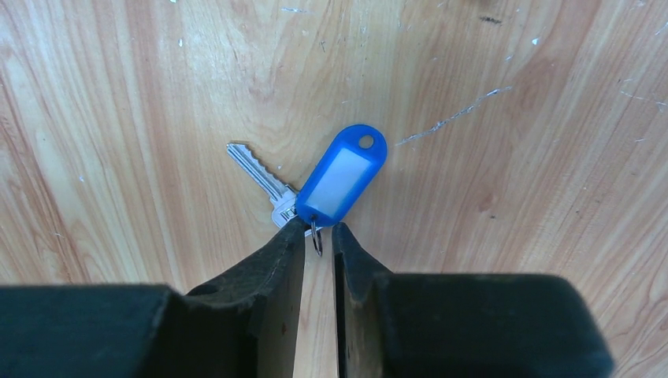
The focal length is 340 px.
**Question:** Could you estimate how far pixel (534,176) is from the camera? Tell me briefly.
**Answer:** Seen from the camera, pixel (534,176) lies at a depth of 0.136 m.

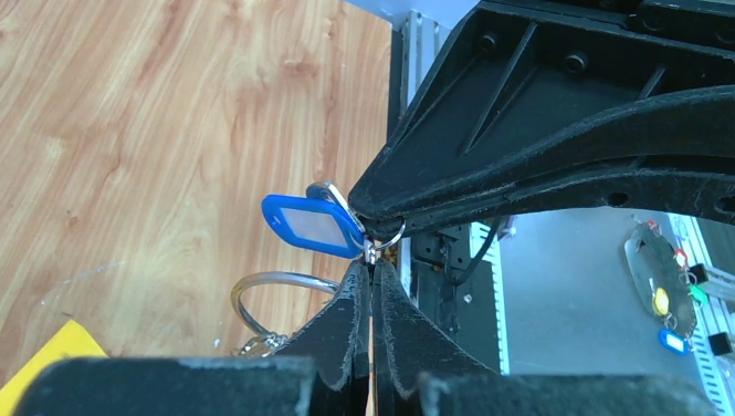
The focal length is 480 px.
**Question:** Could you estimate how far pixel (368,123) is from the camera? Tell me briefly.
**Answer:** Seen from the camera, pixel (368,123) lies at a depth of 0.558 m.

